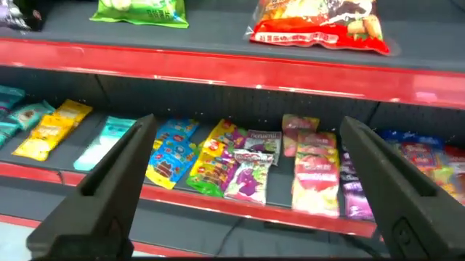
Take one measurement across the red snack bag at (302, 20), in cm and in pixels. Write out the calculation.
Actual size ≈ 16.0 cm
Endpoints: (255, 16), (381, 27)
Size in pixels = √((381 - 255)² + (27 - 16)²) = 126 px
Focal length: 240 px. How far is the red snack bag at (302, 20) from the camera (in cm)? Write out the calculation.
Depth = focal length × actual size / size in pixels = 240 × 16.0 / 126 = 30.5 cm
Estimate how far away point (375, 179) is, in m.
0.096
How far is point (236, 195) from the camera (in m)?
0.616
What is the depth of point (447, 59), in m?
0.288
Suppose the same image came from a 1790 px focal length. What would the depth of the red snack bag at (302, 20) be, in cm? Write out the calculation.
Depth = focal length × actual size / size in pixels = 1790 × 16.0 / 126 = 227.3 cm
